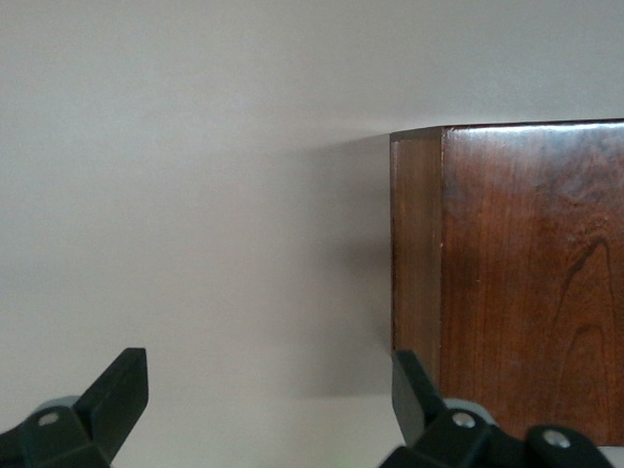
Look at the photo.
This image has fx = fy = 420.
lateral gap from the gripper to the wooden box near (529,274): right 24.0 centimeters
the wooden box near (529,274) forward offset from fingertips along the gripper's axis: 24.3 centimeters
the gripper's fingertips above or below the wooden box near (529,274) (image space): below
